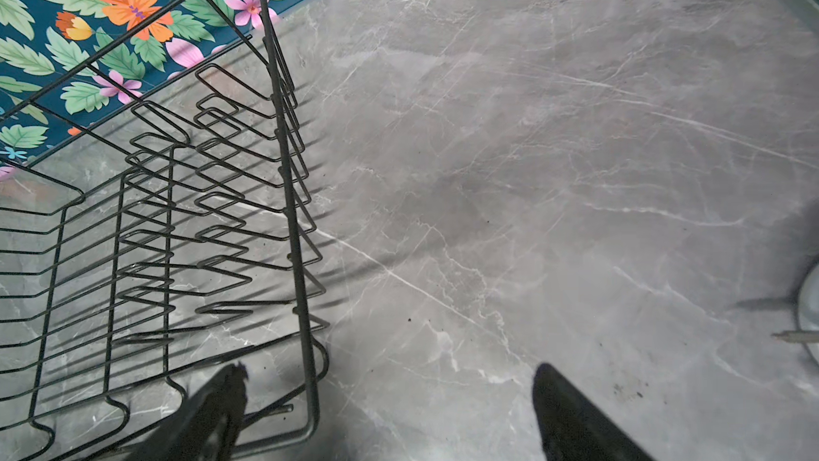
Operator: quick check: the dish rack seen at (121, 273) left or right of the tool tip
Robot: Left
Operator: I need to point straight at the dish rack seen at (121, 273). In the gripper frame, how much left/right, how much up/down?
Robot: 292 millimeters left and 144 millimeters down
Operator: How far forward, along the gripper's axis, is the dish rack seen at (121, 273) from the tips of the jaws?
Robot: 223 millimeters
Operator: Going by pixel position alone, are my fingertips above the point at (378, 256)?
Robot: No
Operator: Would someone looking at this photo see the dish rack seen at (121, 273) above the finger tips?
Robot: Yes
